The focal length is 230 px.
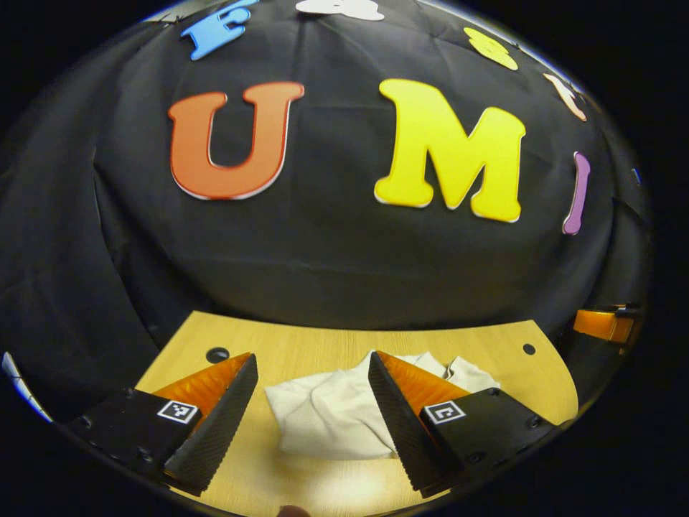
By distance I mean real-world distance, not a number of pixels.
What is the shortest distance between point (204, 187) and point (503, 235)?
0.609m

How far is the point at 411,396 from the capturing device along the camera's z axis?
0.093 m

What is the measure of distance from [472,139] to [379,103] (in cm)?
18.1

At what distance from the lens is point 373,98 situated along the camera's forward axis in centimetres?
29.2

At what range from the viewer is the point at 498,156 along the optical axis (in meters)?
0.330

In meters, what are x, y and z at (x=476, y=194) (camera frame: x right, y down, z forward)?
(0.252, -0.137, 0.369)

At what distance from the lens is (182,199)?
0.353 metres

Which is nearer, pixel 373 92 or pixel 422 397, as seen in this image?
pixel 422 397

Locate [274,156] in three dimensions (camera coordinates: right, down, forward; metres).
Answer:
(-0.112, -0.194, 0.335)

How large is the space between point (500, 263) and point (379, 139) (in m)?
0.389

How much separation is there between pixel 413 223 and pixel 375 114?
0.224m

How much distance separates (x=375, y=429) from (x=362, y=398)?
0.074 metres

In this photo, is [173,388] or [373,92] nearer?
[173,388]

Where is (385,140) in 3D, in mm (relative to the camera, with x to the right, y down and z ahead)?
(73, -218, 327)

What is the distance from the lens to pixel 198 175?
335mm

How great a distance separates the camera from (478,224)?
395 millimetres

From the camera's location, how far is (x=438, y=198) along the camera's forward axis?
14.66 inches

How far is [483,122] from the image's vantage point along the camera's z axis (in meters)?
0.300

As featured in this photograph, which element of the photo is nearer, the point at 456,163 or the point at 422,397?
the point at 422,397

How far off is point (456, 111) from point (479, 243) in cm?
29.4

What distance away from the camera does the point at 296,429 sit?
257mm
